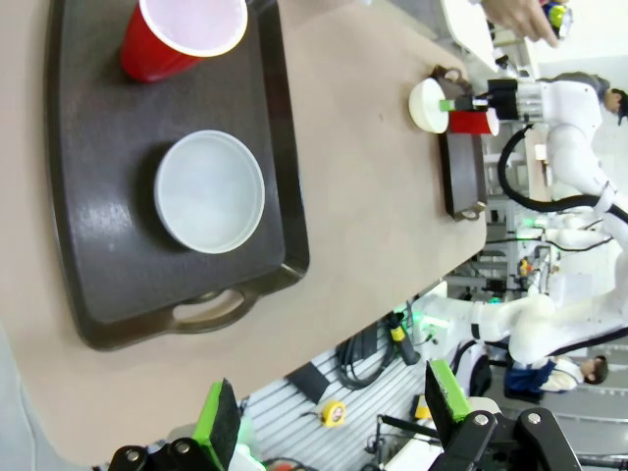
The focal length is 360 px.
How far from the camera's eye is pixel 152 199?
342mm

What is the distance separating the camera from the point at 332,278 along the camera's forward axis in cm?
53.5

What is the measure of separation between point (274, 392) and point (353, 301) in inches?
9.62

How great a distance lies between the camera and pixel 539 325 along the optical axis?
71.2 cm

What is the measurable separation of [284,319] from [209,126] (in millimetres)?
269

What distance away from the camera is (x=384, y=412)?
914mm

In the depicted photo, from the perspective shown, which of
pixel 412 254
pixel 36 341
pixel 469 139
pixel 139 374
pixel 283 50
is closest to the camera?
pixel 36 341

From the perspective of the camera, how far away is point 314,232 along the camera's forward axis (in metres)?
0.51

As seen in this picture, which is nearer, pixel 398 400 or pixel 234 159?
pixel 234 159

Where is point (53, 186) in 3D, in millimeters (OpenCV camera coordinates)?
(-224, -50, 258)

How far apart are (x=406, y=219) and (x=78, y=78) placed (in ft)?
1.91

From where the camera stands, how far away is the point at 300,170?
0.48 m

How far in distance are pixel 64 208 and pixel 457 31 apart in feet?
3.15

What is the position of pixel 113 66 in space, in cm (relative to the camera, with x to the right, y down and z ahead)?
(-19.6, -18.0, 29.4)

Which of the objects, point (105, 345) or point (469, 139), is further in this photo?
point (469, 139)

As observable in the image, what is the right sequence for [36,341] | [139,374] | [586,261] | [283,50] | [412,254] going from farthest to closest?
1. [586,261]
2. [412,254]
3. [283,50]
4. [139,374]
5. [36,341]

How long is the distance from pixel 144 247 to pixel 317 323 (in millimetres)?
281

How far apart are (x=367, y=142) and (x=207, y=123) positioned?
0.965 feet

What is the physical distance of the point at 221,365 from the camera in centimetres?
41.7

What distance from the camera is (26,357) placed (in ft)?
0.78

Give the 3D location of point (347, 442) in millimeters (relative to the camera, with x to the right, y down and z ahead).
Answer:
(103, 501, 799)

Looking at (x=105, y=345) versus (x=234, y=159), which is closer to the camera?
(x=105, y=345)

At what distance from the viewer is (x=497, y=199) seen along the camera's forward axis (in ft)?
5.40
